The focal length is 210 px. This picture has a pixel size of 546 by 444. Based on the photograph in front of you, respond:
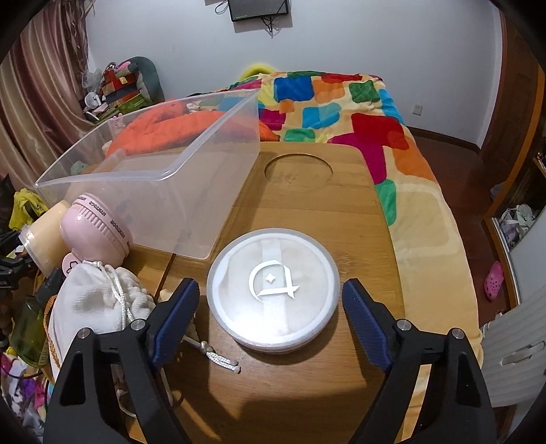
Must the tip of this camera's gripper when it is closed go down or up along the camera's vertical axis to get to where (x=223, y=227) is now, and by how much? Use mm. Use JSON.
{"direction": "up", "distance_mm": 36}

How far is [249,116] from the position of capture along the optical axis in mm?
168

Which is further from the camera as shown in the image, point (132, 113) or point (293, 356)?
point (132, 113)

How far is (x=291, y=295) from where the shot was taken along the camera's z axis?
0.092 meters

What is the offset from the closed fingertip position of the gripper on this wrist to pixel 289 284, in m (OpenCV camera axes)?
(0.009, -0.010, -0.034)

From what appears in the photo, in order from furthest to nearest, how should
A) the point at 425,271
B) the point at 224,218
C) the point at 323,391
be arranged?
the point at 425,271, the point at 224,218, the point at 323,391

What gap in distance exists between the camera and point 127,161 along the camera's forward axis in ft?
0.885

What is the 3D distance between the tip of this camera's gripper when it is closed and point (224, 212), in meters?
0.066

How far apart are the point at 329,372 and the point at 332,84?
756mm

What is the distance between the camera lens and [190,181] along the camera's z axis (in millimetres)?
102

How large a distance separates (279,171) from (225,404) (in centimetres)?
20.2

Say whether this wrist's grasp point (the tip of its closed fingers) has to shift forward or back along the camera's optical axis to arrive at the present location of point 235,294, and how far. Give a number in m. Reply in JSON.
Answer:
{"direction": "back", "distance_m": 0.036}

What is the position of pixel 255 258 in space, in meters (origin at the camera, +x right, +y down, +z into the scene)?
(-0.007, 0.016, 0.104)

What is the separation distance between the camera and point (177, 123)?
0.227 metres

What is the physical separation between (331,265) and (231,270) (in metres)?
0.049

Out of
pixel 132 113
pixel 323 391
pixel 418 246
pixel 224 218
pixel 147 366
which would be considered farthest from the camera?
pixel 418 246

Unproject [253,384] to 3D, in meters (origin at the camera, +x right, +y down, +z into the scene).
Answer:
(-0.008, 0.083, 0.088)

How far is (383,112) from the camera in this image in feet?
1.581

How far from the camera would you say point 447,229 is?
26.8cm

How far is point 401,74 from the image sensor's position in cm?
106.5

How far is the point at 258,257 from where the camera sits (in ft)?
0.343

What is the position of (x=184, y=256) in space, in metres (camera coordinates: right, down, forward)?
(-0.061, 0.021, 0.145)

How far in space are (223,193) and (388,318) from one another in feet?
0.424

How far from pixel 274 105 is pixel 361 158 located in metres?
0.554

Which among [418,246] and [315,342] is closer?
[315,342]

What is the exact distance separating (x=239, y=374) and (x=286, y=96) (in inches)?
30.10
